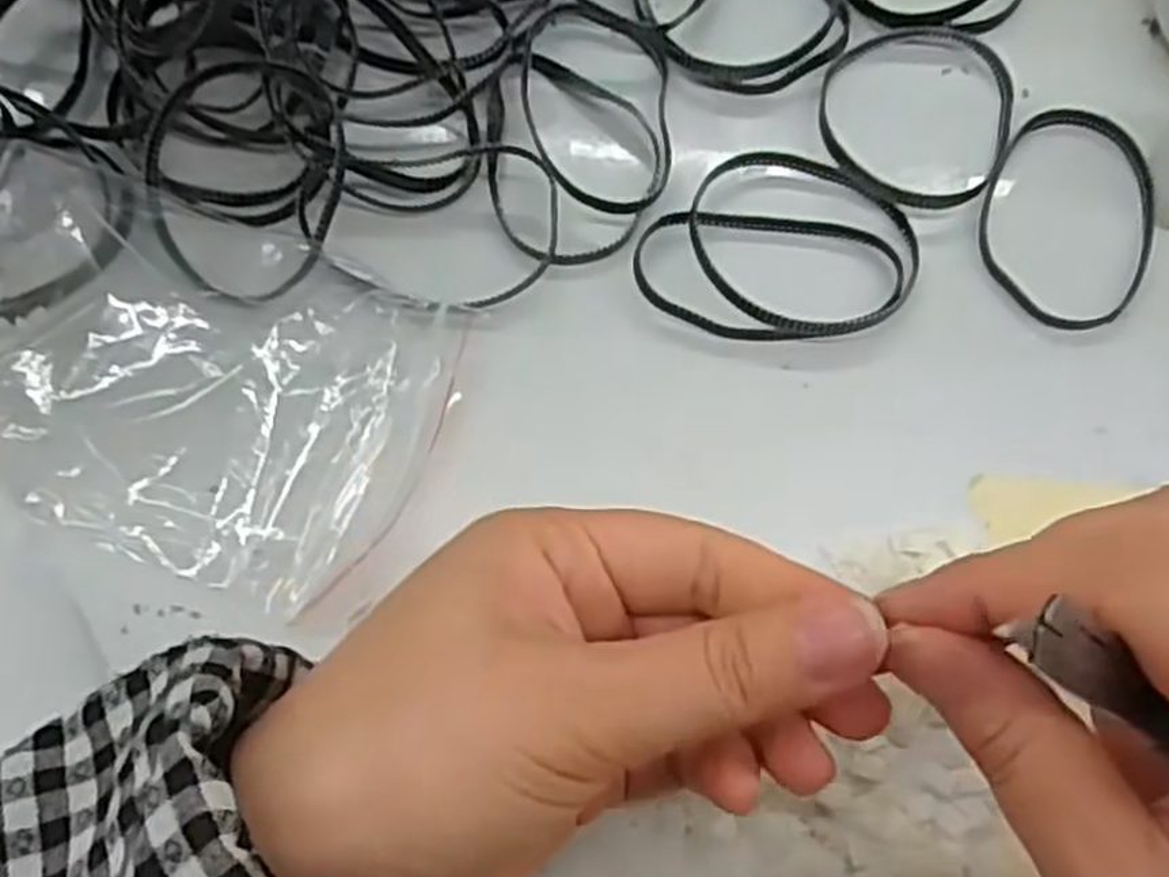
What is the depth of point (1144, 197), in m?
0.28
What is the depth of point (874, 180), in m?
0.28
